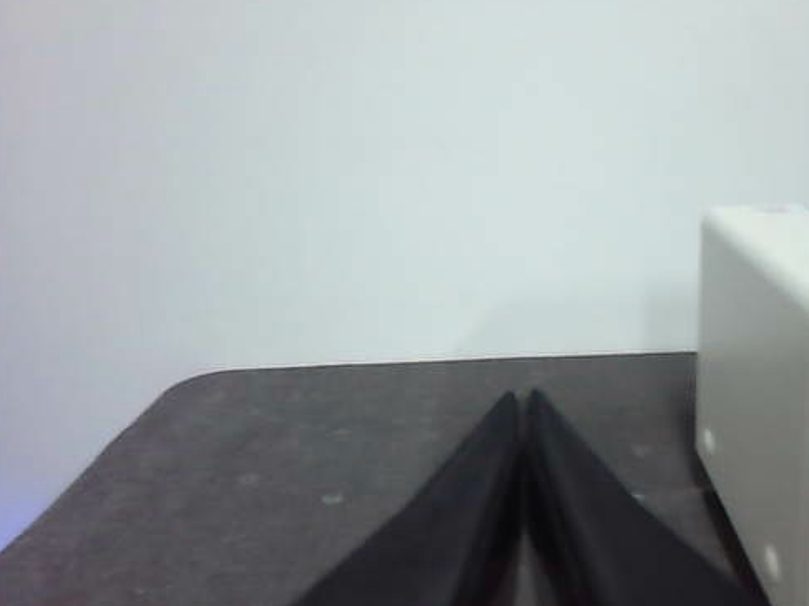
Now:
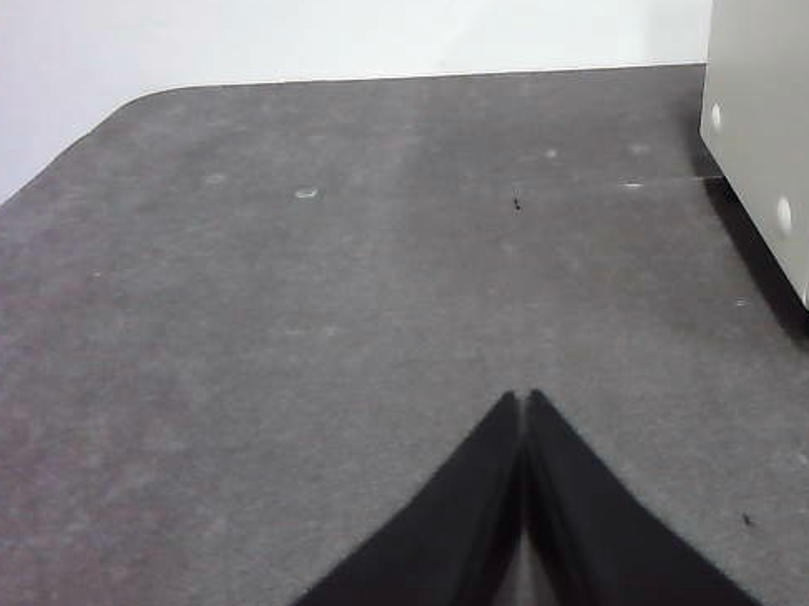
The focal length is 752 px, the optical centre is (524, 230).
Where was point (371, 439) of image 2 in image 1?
out of view
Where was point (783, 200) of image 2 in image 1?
[770, 547]
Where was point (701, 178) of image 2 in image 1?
[700, 490]
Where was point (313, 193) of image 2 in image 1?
[338, 498]
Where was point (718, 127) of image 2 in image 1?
[711, 451]
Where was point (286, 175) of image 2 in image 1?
[314, 475]
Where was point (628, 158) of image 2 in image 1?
[632, 461]
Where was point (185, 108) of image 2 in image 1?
[222, 395]
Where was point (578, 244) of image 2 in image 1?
hidden
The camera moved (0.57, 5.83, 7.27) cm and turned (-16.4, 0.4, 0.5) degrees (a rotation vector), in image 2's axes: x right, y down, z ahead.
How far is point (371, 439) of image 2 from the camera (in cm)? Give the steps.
Match in image 1: out of view, so can't triangulate
Depth ≈ 30.8 cm
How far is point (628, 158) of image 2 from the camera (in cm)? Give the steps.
Match in image 1: (632, 461)
Lens distortion: small
Corrected for the turn = (632, 461) rotated by (16.4, -0.4, -0.5) degrees = (623, 238)
Shift in y = 238 − 158 = 80 px
Pixels from centre = 238 − 230 = 8 px
Depth = (focal length × move down − pixels from centre × move ahead) / shift = (752 × 5.83 − 8 × 7.27) / 80 = (4384.16 − 58.16) / 80 = 4326 / 80 = 54.1 cm
